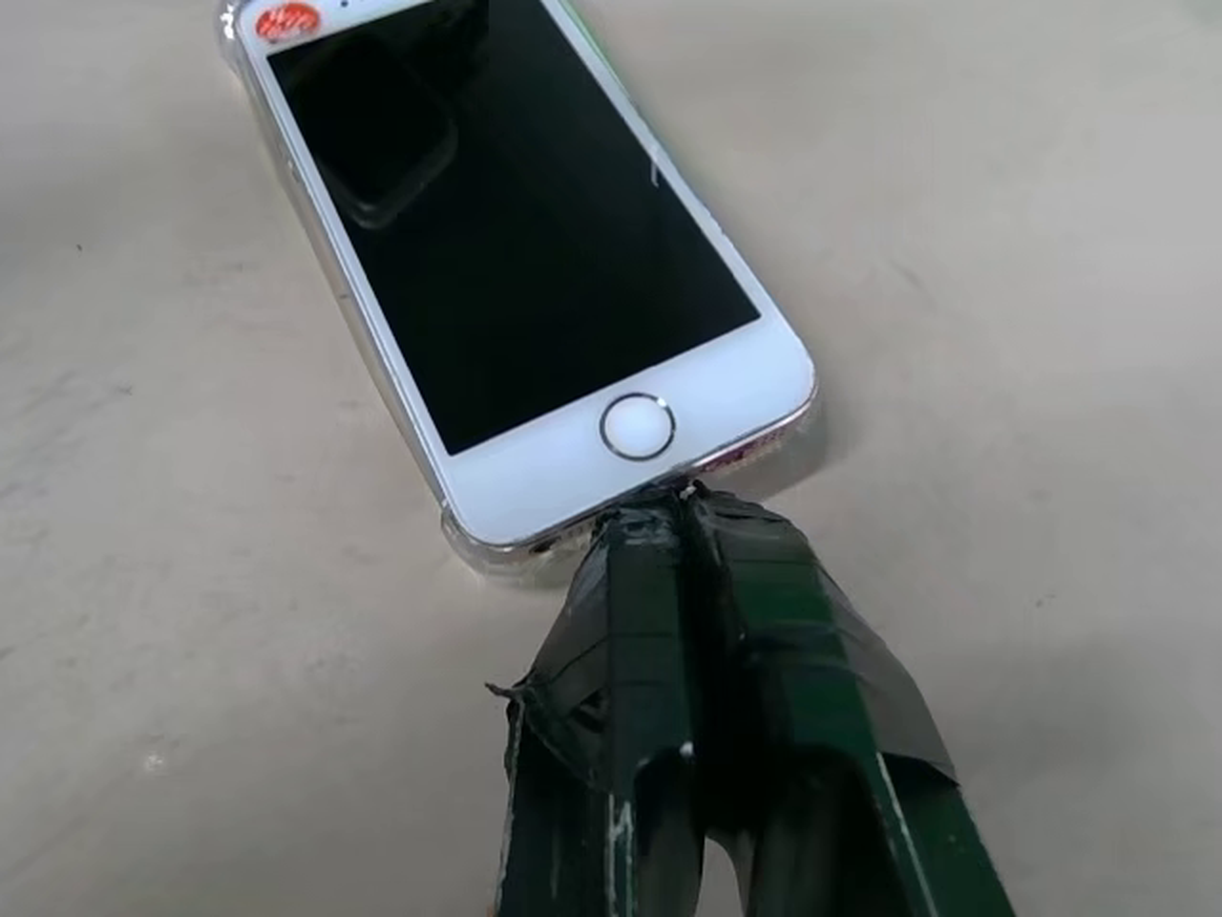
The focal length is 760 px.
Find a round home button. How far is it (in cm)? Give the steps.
Position in the image: (638, 421)
Edges: (600, 426), (674, 426)
Size in pixels = 674 - 600 = 74 px
Actual size: about 1.1 cm
Depth = focal length * actual size / size in pixels = 760 * 1.1 / 74 = 11.3 cm
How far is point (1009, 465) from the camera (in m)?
0.115
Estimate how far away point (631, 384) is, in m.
0.111
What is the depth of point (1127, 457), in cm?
11.5
